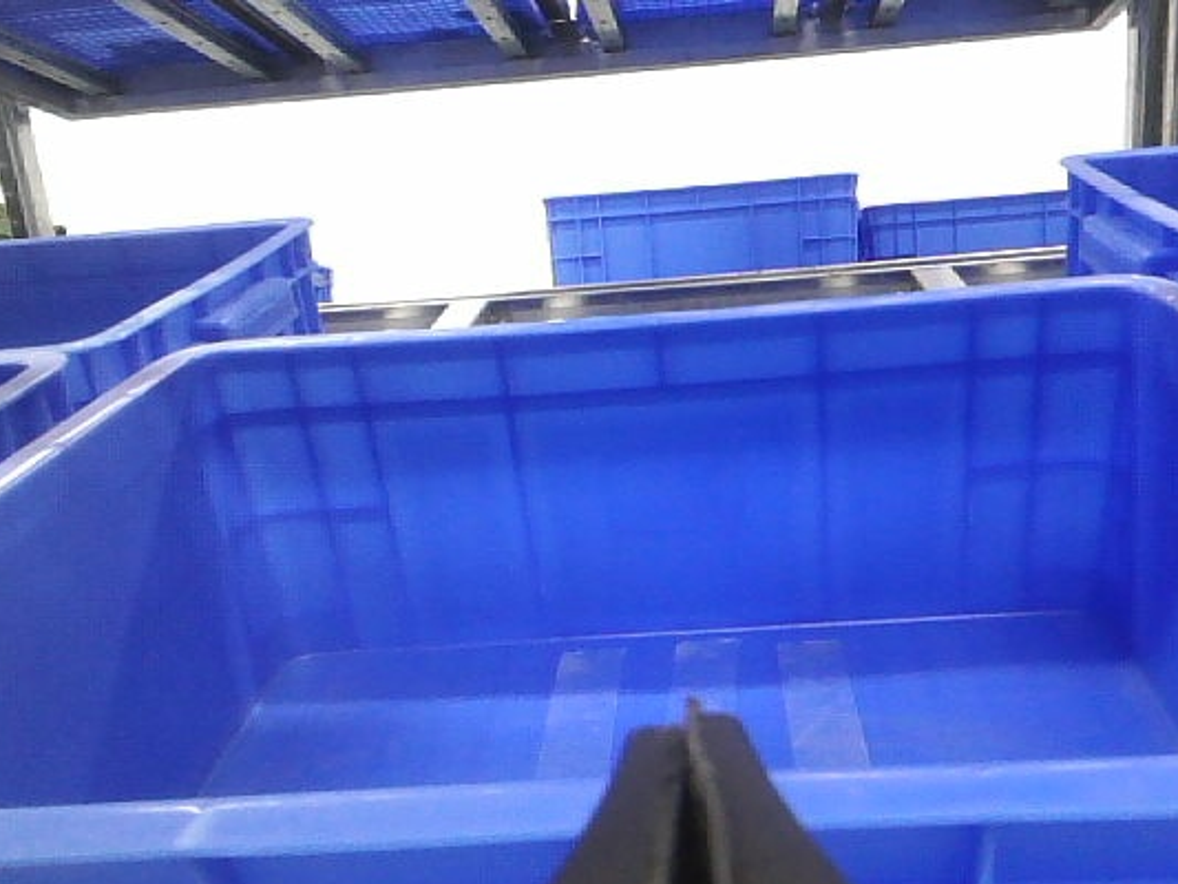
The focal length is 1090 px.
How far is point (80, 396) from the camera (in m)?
0.489
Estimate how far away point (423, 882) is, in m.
0.197
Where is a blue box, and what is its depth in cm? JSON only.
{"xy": [796, 222], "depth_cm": 148.6}
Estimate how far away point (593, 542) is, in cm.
50.9
